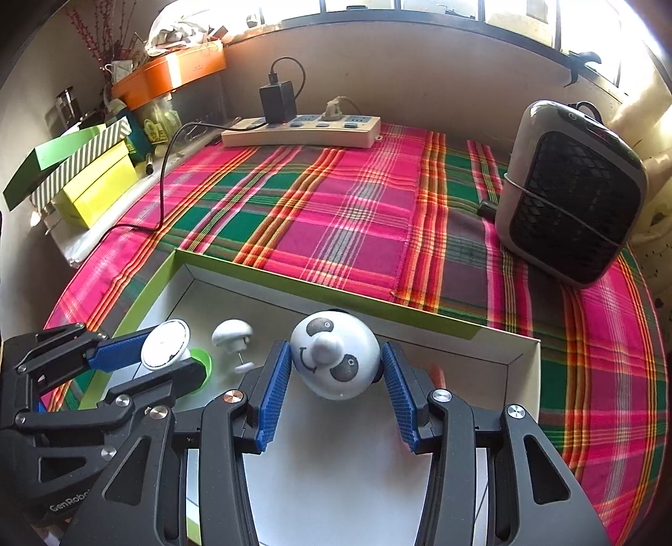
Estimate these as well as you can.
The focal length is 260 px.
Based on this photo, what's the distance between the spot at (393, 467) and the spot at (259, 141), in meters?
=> 0.419 m.
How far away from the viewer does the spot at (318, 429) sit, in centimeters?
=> 12.0 cm.
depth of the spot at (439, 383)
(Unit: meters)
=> 0.114 m.
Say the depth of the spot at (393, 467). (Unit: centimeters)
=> 10.4 cm.
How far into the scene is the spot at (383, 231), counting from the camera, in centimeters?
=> 20.6 cm.
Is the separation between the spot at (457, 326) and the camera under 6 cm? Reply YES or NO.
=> NO.
